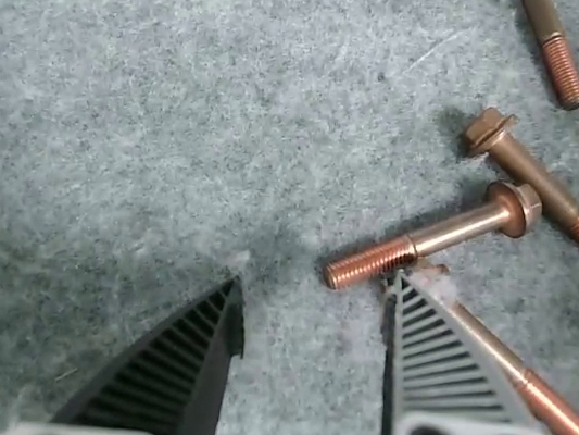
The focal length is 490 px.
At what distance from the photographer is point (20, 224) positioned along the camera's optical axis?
15.5cm

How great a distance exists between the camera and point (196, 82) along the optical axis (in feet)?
0.591

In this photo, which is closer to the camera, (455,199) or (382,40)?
(455,199)

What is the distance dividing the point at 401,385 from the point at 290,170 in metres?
0.098

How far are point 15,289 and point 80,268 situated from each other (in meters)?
0.020

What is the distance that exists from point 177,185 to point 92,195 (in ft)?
0.091

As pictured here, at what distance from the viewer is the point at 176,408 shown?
0.087m

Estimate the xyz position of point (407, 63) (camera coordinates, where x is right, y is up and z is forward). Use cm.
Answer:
(4.7, 6.1, 19.5)

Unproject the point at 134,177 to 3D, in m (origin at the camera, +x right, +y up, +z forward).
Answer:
(-0.053, 0.013, 0.165)

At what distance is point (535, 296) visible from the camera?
0.170m

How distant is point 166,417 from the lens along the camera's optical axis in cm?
8.4

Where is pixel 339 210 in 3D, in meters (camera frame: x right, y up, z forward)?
(0.017, 0.002, 0.171)

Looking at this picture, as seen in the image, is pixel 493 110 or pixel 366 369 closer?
pixel 366 369

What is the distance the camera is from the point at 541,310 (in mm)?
168

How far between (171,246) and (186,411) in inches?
3.12

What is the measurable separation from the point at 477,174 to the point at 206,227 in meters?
0.100

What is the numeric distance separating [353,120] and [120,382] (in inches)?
5.00

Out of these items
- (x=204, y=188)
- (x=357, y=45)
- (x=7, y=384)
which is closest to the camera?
(x=7, y=384)

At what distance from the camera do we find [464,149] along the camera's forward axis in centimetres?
18.4

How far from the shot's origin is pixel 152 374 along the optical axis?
3.66 inches

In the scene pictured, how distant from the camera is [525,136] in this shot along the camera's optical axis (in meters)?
0.191

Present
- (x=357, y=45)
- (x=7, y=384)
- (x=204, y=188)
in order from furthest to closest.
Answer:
(x=357, y=45)
(x=204, y=188)
(x=7, y=384)

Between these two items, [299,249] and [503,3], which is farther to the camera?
[503,3]
